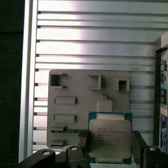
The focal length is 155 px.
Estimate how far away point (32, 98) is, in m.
0.42
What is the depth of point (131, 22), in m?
0.42
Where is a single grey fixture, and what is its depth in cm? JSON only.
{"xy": [74, 98], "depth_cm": 40.0}
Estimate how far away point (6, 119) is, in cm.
124.3
